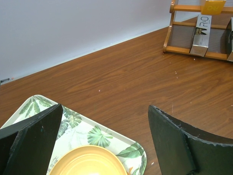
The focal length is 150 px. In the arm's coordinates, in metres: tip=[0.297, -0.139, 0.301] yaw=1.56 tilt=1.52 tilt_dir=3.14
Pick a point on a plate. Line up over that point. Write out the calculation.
Plate: pixel (87, 161)
Going straight down, the gripper lands at: (129, 164)
Gap right in the picture: about -0.103 m
Gap up in the picture: about 0.009 m
Picture right, in the arm's axes = (cos(yaw), sin(yaw)) = (cos(1.56), sin(1.56)) = (0.011, 1.000)
Picture up, in the arm's axes = (-sin(yaw), cos(yaw)) = (-1.000, 0.011)
Move = gap right * picture right + gap up * picture up = -0.103 * (0.011, 1.000) + 0.009 * (-1.000, 0.011) = (-0.010, -0.103) m
Target = tip + move = (0.297, -0.139) + (-0.010, -0.103) = (0.287, -0.242) m
Length of the move = sqrt((-0.010)^2 + (-0.103)^2) = 0.103 m
Lined up before moving (within 0.02 m)? 0.103 >= 0.02, so no
